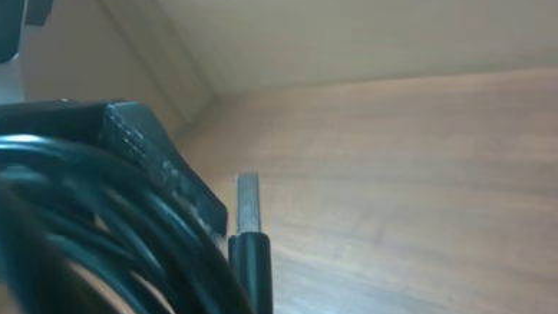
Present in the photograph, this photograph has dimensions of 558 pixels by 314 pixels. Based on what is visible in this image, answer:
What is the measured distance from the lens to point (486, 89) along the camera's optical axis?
66.7 cm

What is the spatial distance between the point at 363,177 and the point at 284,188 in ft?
0.427

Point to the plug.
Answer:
[248, 217]

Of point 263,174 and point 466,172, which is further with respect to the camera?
point 263,174

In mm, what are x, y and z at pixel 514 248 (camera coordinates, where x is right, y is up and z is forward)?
(225, -89, 449)

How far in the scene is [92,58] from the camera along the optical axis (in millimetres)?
979

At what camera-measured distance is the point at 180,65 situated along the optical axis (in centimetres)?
110.7

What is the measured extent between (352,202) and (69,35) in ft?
2.269

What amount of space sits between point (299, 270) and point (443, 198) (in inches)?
7.46

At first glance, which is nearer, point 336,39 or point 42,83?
point 336,39

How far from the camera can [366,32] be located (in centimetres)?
78.6

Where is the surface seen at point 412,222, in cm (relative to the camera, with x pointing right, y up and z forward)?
(15.2, -7.6, 53.7)

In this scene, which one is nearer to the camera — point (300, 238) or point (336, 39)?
point (300, 238)

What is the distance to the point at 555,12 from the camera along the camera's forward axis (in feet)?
1.978

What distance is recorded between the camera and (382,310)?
1.517ft

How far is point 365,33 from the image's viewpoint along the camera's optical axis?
31.12 inches

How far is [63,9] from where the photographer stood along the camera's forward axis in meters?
0.934

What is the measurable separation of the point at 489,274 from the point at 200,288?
43.2 centimetres
